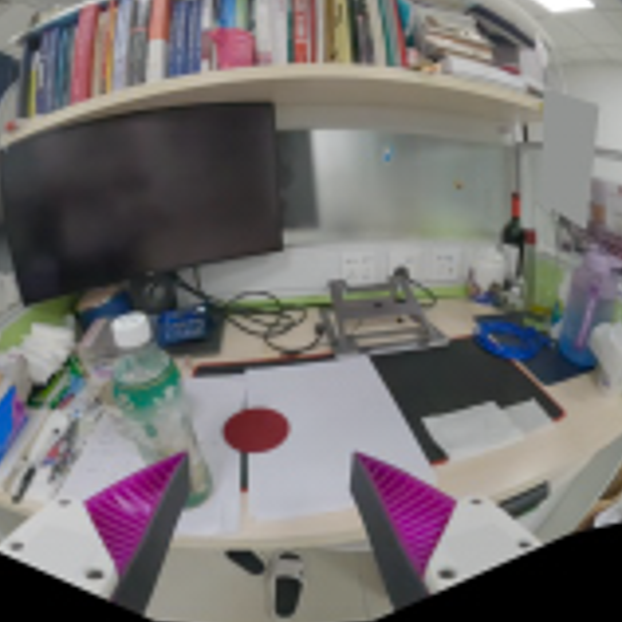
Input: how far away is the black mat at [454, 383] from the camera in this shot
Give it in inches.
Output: The black mat at [454, 383] has a depth from the camera of 20.3 in.
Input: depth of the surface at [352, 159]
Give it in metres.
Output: Seen from the camera, the surface at [352, 159] lies at a depth of 0.745 m.
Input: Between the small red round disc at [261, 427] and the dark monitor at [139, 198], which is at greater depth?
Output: Ranking the small red round disc at [261, 427] and the dark monitor at [139, 198] by depth, the farther comes out as the dark monitor.
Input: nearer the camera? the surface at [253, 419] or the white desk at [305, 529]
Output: Between the surface at [253, 419] and the white desk at [305, 529], the one that comes first in depth is the white desk at [305, 529].
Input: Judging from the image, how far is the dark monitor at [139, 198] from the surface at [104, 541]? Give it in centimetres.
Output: The surface at [104, 541] lies at a distance from the dark monitor at [139, 198] of about 61.4 cm.
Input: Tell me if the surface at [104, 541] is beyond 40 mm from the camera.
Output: Yes.
